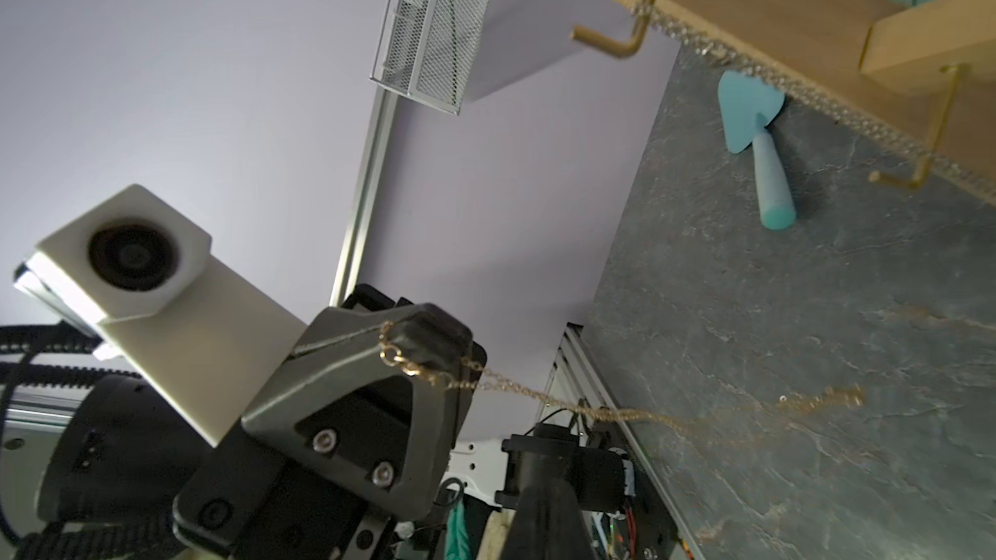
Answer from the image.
Work out how much the end effector should move sideways and vertically to point at the small gold hook at x=946, y=106. Answer: 4.3 inches right, then 2.8 inches up
